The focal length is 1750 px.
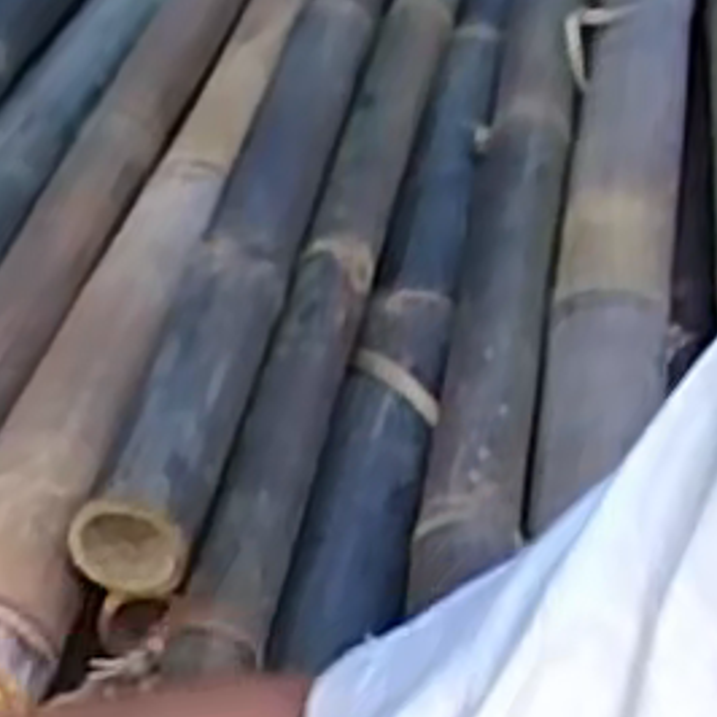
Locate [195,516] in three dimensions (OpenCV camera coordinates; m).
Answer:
(-0.096, 0.093, 1.026)

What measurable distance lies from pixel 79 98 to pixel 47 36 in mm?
89

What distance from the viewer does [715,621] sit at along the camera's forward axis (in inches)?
12.56

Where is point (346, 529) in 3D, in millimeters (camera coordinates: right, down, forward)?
(-8, 107, 1100)

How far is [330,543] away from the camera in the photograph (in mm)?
1088

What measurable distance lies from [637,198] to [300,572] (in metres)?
0.492

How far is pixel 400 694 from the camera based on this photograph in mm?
394

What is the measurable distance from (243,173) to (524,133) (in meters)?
0.254

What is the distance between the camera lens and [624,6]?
5.291 ft

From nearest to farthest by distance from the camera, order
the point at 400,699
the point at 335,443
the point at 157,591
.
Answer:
the point at 400,699
the point at 157,591
the point at 335,443

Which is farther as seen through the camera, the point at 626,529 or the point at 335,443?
the point at 335,443

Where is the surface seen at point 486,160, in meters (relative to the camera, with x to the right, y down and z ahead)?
(0.103, -0.161, 1.435)

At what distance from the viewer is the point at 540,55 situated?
4.997ft

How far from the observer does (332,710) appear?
1.365 feet

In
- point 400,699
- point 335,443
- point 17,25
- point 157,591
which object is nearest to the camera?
point 400,699

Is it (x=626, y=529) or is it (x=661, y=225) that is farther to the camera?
(x=661, y=225)

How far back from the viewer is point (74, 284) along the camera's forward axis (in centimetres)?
133.1

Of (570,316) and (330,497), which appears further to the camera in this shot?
(570,316)

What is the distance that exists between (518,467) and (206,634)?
245 millimetres

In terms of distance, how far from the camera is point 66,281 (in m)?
1.326

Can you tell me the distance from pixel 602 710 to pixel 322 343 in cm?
88.5

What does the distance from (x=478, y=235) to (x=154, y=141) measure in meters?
0.308

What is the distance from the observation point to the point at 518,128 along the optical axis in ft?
4.734
